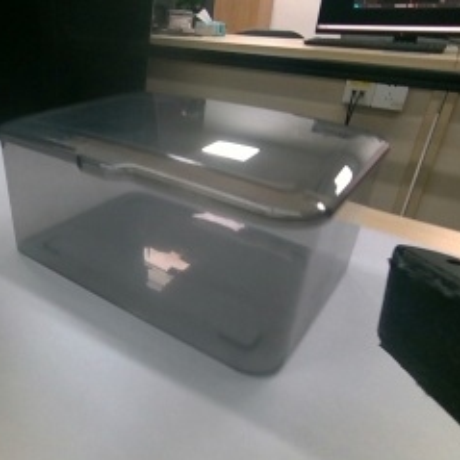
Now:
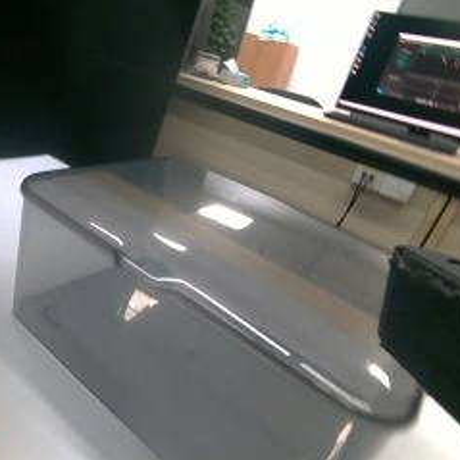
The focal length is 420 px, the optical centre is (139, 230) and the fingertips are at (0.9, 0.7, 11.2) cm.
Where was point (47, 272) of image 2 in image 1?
[40, 208]
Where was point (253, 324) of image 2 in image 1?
[191, 180]
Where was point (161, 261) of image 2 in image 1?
[119, 156]
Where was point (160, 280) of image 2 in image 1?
[116, 167]
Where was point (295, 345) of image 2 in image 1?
[225, 185]
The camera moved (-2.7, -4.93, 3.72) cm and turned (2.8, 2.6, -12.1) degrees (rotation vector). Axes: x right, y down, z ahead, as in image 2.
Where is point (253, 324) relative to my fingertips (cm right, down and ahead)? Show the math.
Same point in image 1: (191, 180)
Lens distortion: small
Corrected for the turn = (191, 180) rotated by (-2.8, -2.6, 12.1) degrees = (179, 211)
Parallax in y = 211 - 324 = -113 px
Pixels from centre = 211 - 230 = -19 px
Depth = (focal length · move down - pixels from centre · move ahead) / parallax = (420 · (-4.93) - (-19) · 3.72) / (-113) = (-2070.6 - (-70.68)) / (-113) = -1999.92 / (-113) = 17.7 cm
Right of the camera = (x - centre x) · depth / focal length = (253 - 139) · 17.7 / 420 = 4.8 cm
Down from the camera = (y - centre y) · depth / focal length = (324 - 230) · 17.7 / 420 = 4.0 cm
Offset = (right, down, depth) - fingertips = (4.8, 4.0, 17.7) - (0.9, 0.7, 11.2) = (3.9, 3.3, 6.5) cm
Between the fingers? no
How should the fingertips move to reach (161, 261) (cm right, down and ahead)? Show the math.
Same point in image 1: (119, 156)
Lens distortion: small
Corrected for the turn = (119, 156) rotated by (-2.8, -2.6, 12.1) degrees = (114, 172)
Parallax in y = 172 - 261 = -89 px
Pixels from centre = 172 - 230 = -58 px
Depth = (focal length · move down - pixels from centre · move ahead) / parallax = (420 · (-4.93) - (-58) · 3.72) / (-89) = (-2070.6 - (-215.76)) / (-89) = -1854.84 / (-89) = 20.8 cm
Right of the camera = (x - centre x) · depth / focal length = (161 - 139) · 20.8 / 420 = 1.1 cm
Down from the camera = (y - centre y) · depth / focal length = (261 - 230) · 20.8 / 420 = 1.5 cm
Offset = (right, down, depth) - fingertips = (1.1, 1.5, 20.8) - (0.9, 0.7, 11.2) = (0.2, 0.8, 9.6) cm
Between the fingers? no
